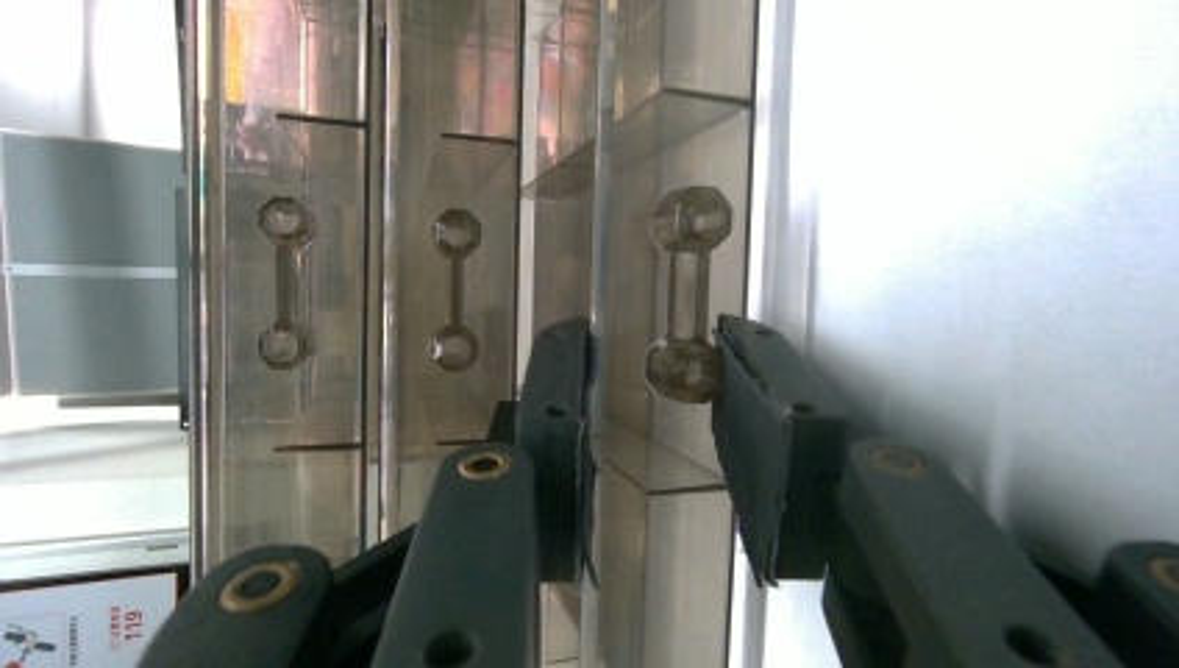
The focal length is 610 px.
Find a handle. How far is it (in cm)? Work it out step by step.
Position in the image: (690, 229)
Endpoints: (685, 402), (690, 187)
Apparent size = √((690 − 685)² + (402 − 187)²) = 215 px
True size ≈ 3.2 cm
Depth = focal length × true size / apparent size = 610 × 3.2 / 215 = 9.1 cm
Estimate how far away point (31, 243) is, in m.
1.478
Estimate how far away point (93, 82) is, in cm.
161.1
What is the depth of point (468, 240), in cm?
13.2
